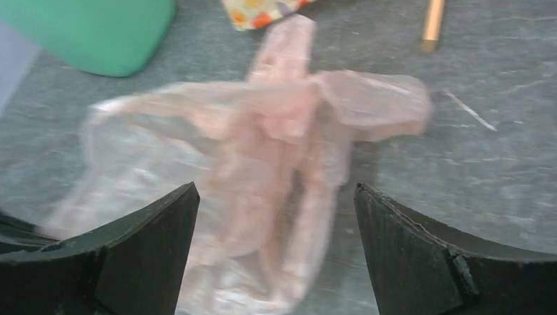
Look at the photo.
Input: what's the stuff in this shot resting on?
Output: A dark grey, scuffed flat surface
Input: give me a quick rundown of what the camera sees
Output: A crumpled, translucent pinkish plastic bag lies in the middle, with two black gripper fingers at the bottom of the frame. Behind it are a smooth green object at the upper left, part of a yellow item with orange-red patches at the top, and the end of a tan stick at the upper right.
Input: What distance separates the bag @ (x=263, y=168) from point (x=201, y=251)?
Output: 0.082 m
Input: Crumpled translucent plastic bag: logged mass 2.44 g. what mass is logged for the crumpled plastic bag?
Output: 2.44 g
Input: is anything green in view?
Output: Yes, there's a green object at the top left.
